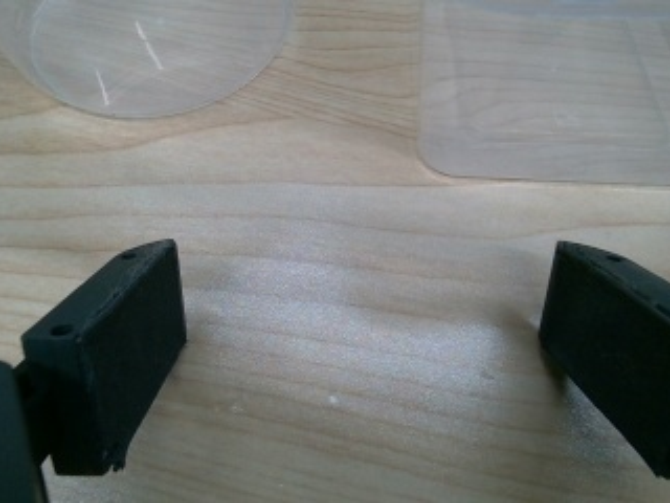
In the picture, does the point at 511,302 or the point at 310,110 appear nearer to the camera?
the point at 511,302

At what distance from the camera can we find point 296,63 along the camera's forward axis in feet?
0.462

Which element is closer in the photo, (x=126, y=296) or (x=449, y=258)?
(x=126, y=296)

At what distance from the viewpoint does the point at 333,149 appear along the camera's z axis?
12.6 centimetres

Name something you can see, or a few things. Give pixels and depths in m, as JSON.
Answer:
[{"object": "bowl", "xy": [141, 53], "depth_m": 0.141}, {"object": "tray", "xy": [570, 93], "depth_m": 0.138}]

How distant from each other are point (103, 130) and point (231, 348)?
0.248ft

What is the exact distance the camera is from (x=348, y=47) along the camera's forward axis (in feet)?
0.475

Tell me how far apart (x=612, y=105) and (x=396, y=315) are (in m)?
0.095

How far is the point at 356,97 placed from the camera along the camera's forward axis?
0.443ft

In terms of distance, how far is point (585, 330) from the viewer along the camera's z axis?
8.0 centimetres

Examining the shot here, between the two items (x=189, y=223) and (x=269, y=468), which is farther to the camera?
(x=189, y=223)

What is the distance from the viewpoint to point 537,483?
90mm

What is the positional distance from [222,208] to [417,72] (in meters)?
0.074

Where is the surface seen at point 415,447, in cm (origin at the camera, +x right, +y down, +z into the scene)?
(1.6, 4.0, 9.3)

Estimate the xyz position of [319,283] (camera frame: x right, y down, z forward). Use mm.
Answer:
(-4, 8, 108)

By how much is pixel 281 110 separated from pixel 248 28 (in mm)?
38

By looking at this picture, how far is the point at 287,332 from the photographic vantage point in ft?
0.337

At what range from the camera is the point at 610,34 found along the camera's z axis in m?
0.150
